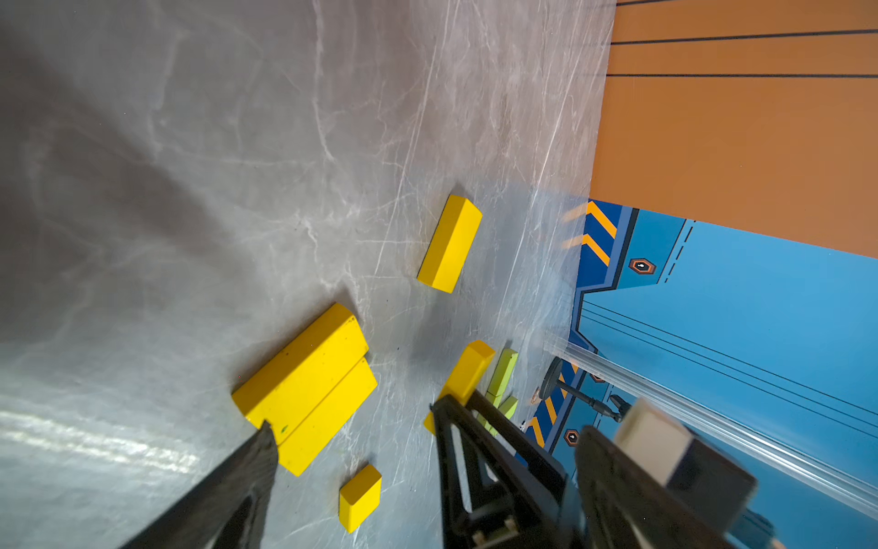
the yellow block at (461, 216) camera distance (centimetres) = 20.5
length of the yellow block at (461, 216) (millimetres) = 60
